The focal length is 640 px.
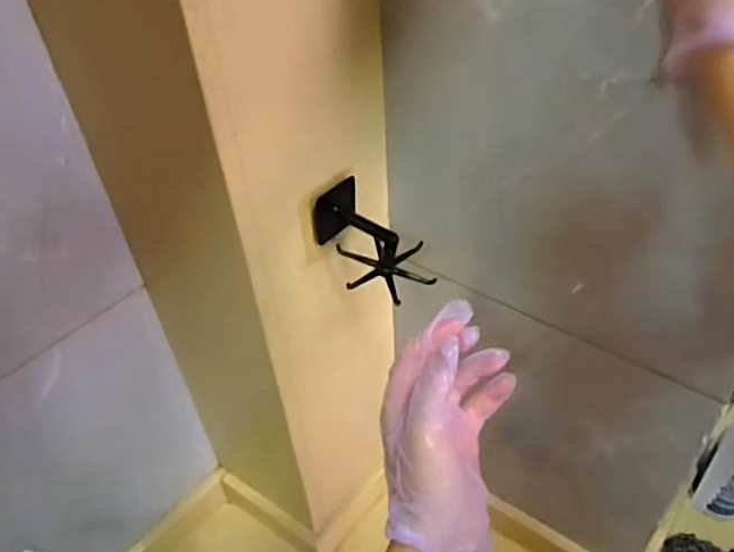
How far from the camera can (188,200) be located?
0.638 m

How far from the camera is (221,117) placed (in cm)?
42.2

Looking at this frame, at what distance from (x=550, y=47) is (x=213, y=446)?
2.098 ft

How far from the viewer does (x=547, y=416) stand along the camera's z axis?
777 mm

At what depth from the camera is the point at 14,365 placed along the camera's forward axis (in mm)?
553

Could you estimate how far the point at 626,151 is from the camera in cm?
43.0

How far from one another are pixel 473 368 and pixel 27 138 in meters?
0.371

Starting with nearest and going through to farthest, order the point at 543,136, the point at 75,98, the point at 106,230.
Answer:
the point at 543,136 → the point at 75,98 → the point at 106,230

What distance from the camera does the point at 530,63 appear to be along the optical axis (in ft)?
1.470

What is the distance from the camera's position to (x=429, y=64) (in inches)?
19.92

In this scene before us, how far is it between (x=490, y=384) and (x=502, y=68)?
226 mm

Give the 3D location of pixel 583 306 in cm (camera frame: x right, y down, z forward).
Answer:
(18.5, 2.6, 52.9)

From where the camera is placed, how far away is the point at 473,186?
54.5 centimetres

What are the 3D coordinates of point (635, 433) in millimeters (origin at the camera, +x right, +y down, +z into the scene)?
(327, 190, 736)

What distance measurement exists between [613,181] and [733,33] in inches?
5.96

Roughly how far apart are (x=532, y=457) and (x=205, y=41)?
614mm

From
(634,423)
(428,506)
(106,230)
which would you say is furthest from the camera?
(634,423)

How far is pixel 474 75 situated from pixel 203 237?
0.324 metres

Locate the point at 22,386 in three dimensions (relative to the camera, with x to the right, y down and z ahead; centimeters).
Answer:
(-29.5, 9.7, 56.3)

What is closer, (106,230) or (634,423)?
(106,230)

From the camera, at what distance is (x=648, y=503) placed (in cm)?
73.2

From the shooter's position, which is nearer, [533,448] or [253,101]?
[253,101]

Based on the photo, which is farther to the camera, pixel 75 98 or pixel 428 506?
pixel 75 98
